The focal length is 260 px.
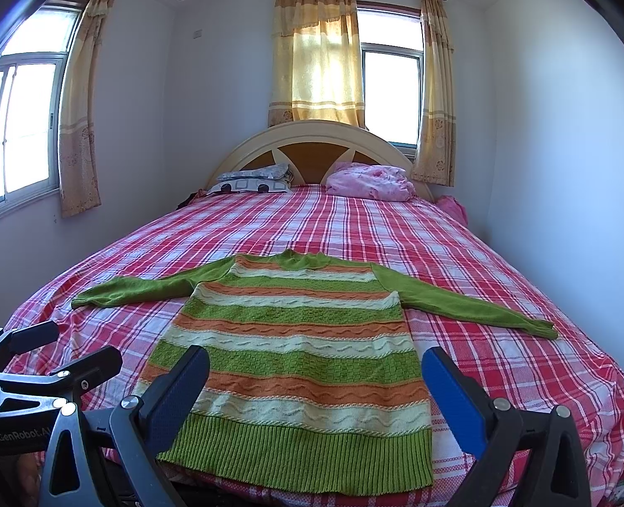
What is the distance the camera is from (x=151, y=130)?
1.730m

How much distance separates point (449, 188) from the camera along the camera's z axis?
189.6cm

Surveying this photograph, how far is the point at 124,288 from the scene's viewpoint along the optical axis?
0.468 m

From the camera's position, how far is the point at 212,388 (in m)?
0.276

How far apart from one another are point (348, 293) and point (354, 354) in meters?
0.165

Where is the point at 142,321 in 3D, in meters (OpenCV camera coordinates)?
(-0.321, 0.122, 0.393)

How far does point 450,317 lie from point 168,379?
1.594ft

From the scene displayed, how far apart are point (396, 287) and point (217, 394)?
0.408 meters

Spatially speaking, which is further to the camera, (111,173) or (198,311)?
(111,173)

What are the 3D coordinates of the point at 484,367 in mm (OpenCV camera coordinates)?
(271, 173, 303)

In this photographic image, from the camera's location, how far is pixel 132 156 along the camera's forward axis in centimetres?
156.6

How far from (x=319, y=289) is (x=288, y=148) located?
167.0 cm

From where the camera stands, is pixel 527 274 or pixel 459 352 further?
pixel 527 274

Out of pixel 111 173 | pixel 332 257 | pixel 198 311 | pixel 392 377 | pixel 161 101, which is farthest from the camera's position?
pixel 161 101

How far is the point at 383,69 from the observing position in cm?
165.3

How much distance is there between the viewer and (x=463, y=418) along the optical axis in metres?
0.065

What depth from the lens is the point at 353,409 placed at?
259 millimetres
